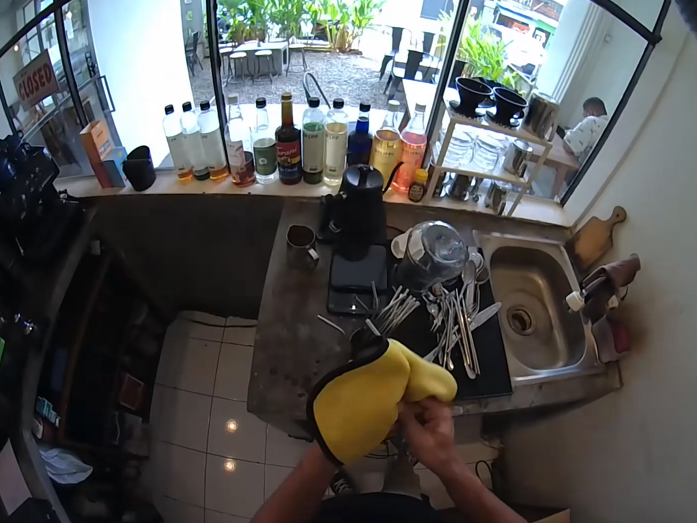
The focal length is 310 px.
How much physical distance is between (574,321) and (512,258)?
31.2 cm

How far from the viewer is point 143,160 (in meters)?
0.83

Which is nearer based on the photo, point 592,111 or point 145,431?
point 145,431

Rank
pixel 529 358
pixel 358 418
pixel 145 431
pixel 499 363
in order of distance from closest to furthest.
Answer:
pixel 358 418, pixel 499 363, pixel 529 358, pixel 145 431

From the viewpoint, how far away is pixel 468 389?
61.1 cm

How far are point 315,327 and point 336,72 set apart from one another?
4050 mm

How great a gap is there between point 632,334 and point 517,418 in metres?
0.74

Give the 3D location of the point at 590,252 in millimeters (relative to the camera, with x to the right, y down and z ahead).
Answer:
(775, -30, 766)

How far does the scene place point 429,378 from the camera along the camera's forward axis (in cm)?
33.2

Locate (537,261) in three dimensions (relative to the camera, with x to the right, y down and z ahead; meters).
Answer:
(0.659, 0.001, 0.935)

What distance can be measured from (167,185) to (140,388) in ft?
3.21

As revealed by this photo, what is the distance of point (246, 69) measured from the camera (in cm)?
341.4

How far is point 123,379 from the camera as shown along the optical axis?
41.78 inches

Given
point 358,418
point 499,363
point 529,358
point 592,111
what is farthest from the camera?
point 592,111

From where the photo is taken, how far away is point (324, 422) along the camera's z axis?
0.31 m

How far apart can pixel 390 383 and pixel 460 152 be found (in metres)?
0.70

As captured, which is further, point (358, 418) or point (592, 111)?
point (592, 111)

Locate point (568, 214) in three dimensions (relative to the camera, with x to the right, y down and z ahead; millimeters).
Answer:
(815, -179, 927)

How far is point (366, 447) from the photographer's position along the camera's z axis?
32.2 cm

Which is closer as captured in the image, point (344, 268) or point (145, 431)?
point (344, 268)

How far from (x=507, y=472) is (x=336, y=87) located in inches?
160.96

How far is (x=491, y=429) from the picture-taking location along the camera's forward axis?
121.7cm

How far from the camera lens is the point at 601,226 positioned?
72.7 cm
